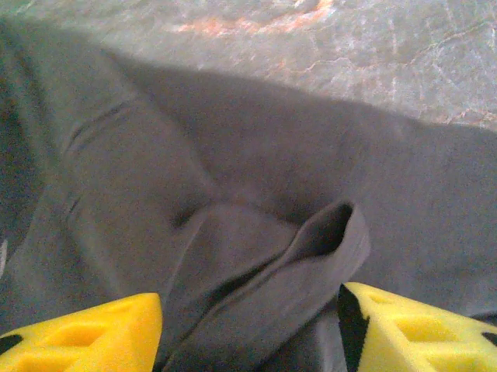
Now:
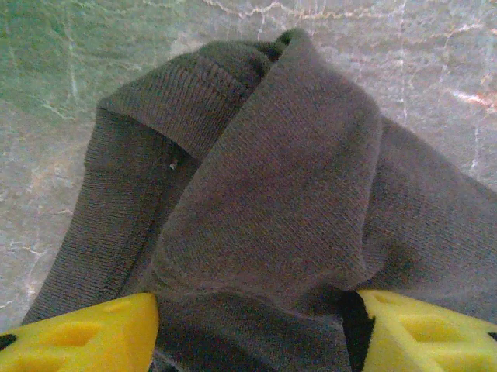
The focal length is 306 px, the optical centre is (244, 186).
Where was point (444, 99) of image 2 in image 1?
[164, 32]
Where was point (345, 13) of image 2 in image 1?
out of view
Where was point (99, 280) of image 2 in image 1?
out of view
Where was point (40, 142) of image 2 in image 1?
out of view
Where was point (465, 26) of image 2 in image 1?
out of view
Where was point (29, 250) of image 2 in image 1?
out of view
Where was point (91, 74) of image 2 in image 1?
out of view
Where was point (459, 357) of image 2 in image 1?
on the gripper
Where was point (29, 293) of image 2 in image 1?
out of view
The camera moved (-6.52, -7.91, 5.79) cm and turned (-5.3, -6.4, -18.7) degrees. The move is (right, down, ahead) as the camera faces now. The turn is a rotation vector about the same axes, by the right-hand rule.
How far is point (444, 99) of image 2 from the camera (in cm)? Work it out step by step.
In image 1: (164, 32)
Lens distortion: small
With the camera's turn undone = (164, 32) rotated by (5.3, 6.4, 18.7) degrees = (256, -16)
Disparity in x = 256 − 444 = -188 px
Pixels from centre = 256 − 244 = 12 px
Depth = (focal length × move right − pixels from centre × move ahead) / disparity = (306 × (-6.52) − 12 × 5.79) / (-188) = (-1995.12 − 69.48) / (-188) = -2064.6 / (-188) = 11.0 cm
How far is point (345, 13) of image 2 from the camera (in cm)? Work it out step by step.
In image 1: out of view, so can't triangulate
Depth by eye ≈ 10.2 cm
